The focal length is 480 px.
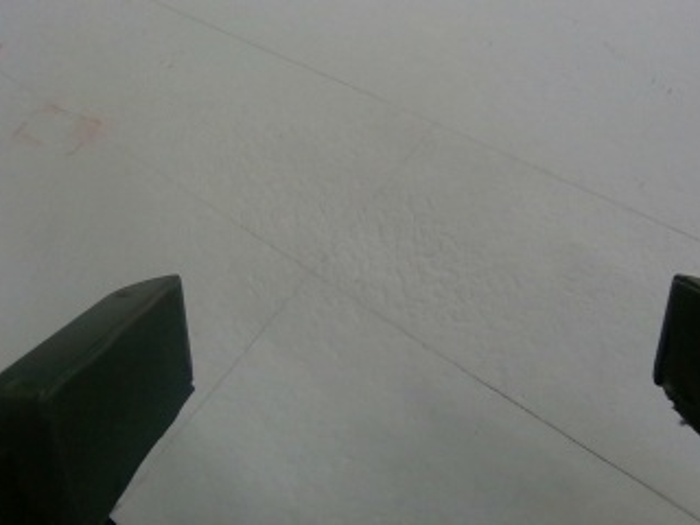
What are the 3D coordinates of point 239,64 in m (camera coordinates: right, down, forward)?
(-0.060, -0.108, 0.262)

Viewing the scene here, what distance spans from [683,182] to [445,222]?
0.100 m

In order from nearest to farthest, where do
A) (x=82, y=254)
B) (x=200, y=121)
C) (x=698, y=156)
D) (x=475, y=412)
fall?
1. (x=475, y=412)
2. (x=698, y=156)
3. (x=82, y=254)
4. (x=200, y=121)

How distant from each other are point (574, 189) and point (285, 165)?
0.421 ft

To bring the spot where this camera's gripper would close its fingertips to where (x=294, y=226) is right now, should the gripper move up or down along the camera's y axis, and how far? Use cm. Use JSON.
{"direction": "up", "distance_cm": 2.2}

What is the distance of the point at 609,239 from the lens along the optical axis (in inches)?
7.16

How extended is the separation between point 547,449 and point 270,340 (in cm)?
10.5

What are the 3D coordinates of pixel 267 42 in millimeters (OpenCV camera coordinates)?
(-45, -123, 268)

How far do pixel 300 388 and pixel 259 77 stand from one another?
0.551 feet

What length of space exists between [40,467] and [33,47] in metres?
0.323

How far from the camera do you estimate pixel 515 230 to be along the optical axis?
0.190 metres

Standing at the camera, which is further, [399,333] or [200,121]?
[200,121]

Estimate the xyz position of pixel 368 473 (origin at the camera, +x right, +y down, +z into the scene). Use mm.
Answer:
(6, 70, 157)

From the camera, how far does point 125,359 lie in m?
0.073

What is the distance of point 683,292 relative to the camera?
0.082 metres

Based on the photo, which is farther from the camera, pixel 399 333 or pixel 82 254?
pixel 82 254

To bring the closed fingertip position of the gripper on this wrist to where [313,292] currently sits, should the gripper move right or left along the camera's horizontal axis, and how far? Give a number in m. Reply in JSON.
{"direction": "left", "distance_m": 0.030}

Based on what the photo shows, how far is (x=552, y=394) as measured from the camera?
0.521ft

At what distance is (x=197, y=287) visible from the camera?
0.657 ft

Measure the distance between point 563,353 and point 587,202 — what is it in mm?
67

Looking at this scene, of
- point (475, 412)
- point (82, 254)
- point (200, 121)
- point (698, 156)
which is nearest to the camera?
point (475, 412)

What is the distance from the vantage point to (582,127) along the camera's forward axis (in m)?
0.208

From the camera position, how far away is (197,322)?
193 mm

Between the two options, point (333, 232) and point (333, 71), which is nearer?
point (333, 232)

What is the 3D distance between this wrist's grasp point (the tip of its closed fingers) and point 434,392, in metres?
0.068

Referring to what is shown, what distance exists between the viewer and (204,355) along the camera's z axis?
0.186 m

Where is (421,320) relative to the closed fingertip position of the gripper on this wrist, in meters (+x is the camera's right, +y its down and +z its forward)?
(0.012, 0.015, 0.067)
